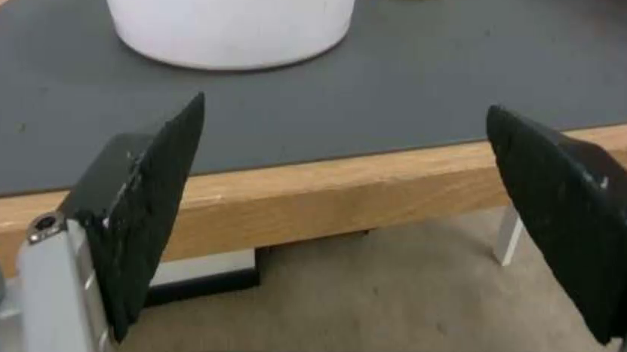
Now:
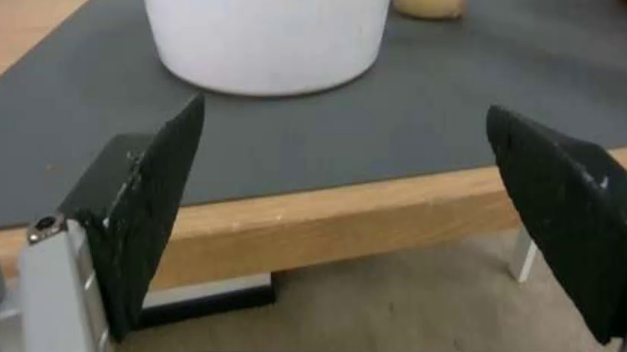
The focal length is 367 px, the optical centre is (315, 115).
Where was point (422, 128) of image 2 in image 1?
[389, 106]
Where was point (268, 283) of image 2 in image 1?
[252, 265]
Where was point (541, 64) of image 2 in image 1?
[519, 43]
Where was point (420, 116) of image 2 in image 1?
[389, 94]
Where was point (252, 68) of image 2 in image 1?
[211, 41]
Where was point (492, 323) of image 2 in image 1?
[475, 305]
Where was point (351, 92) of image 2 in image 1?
[319, 68]
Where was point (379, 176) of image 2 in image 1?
[339, 154]
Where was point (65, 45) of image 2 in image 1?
[19, 17]
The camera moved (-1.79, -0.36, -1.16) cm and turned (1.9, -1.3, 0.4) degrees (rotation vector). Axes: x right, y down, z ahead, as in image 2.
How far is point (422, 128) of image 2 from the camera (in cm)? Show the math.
In image 1: (389, 106)
Lens distortion: small
With the camera's turn undone = (389, 106) rotated by (-1.9, 1.3, -0.4) degrees = (398, 118)
Disparity in x = 398 - 422 = -24 px
Pixels from centre = 398 - 315 = 83 px
Depth = (focal length · move right - pixels from centre · move ahead) / disparity = (367 · (-1.79) - 83 · (-1.16)) / (-24) = (-656.93 - (-96.28)) / (-24) = -560.65 / (-24) = 23.4 cm
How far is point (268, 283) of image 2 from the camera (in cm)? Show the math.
In image 1: (252, 265)
Lens distortion: small, but non-square pixels can throw off triangulation
Depth by eye ≈ 106.6 cm
